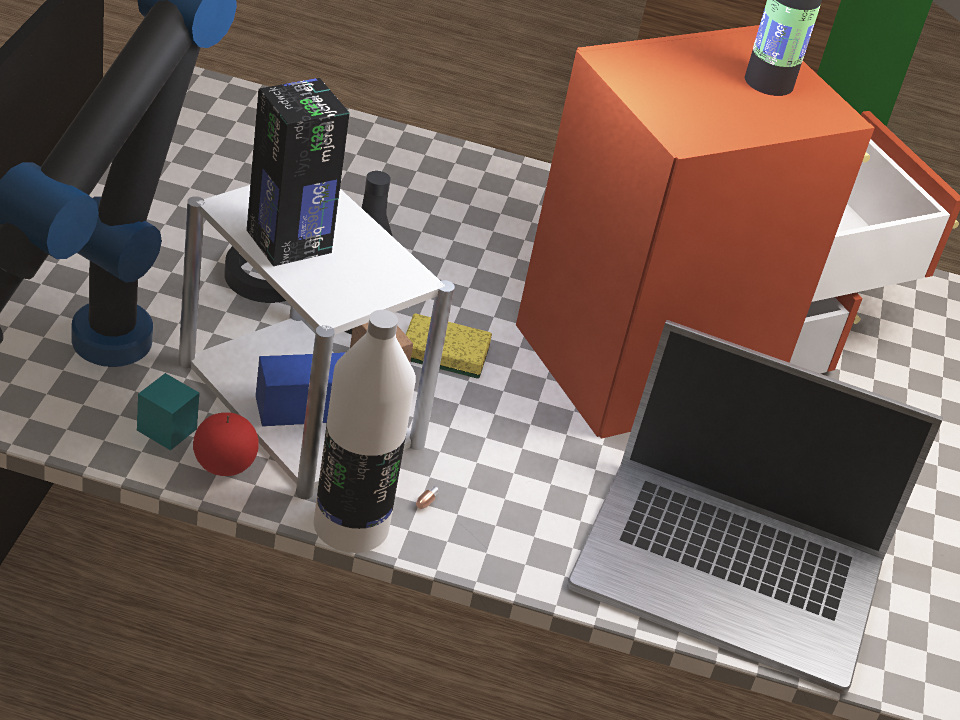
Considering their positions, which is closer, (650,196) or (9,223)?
(9,223)

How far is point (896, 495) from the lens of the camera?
2.02 metres

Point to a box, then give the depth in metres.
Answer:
(296, 170), 1.849 metres

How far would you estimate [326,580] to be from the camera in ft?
9.85

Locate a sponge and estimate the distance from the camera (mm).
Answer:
(457, 348), 2217 mm

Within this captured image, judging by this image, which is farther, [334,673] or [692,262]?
[334,673]

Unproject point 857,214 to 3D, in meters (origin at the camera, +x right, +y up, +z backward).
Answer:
(0.520, 0.200, -2.371)

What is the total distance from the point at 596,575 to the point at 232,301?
62.9cm

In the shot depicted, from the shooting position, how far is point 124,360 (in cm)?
212.1

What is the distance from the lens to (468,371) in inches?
87.11

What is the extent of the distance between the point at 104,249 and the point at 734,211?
73.7 cm

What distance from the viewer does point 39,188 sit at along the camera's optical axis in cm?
179.2

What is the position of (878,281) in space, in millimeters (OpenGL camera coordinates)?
(520, 102, -2244)

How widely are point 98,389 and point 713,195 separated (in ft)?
2.54

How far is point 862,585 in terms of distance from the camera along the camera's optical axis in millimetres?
2028

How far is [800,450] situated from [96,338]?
863mm

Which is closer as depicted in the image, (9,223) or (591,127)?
(9,223)

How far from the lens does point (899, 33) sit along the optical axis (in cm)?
405.2

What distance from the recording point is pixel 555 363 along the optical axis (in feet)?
7.32
